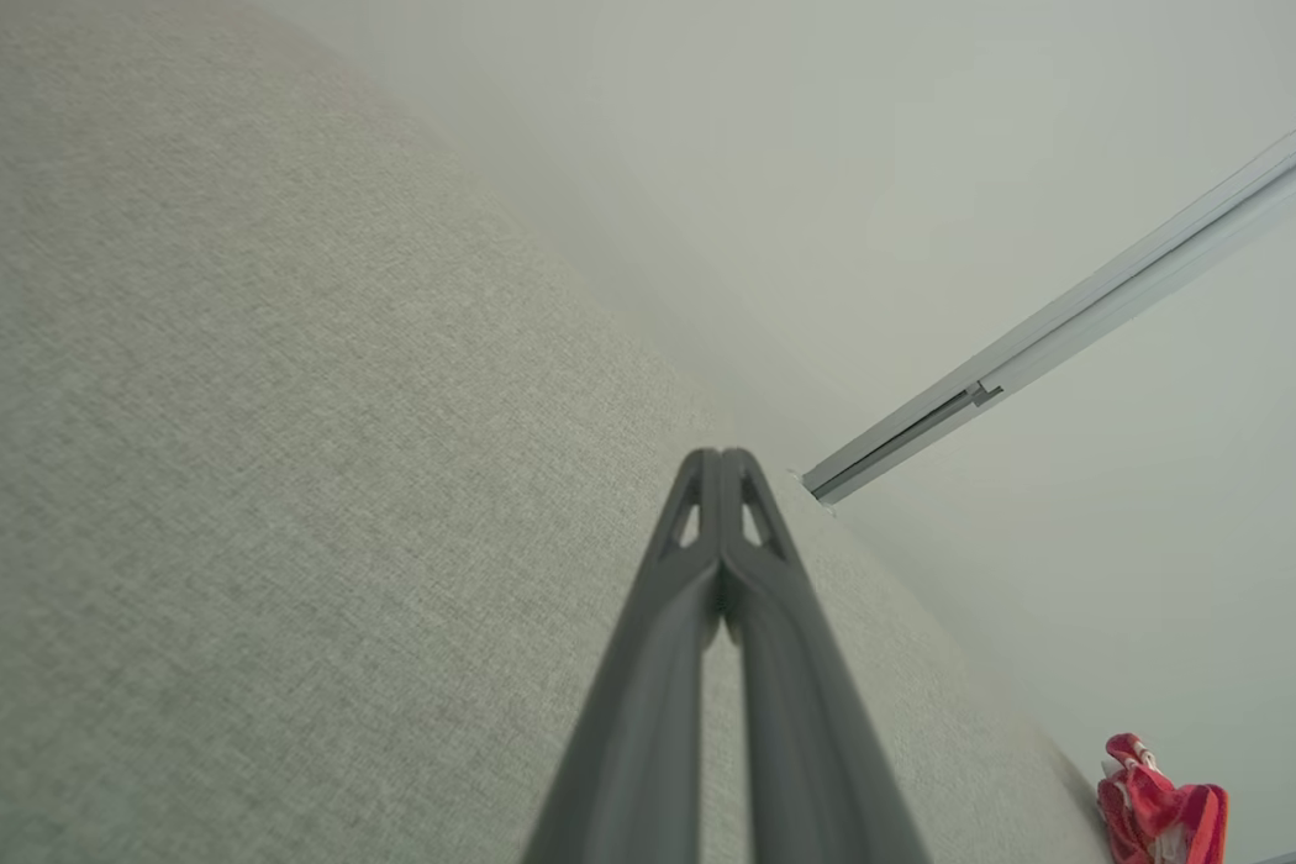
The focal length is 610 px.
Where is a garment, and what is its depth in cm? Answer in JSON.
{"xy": [1162, 816], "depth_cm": 48.7}
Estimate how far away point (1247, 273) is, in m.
0.623
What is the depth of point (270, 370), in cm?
20.1
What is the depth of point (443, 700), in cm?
17.9
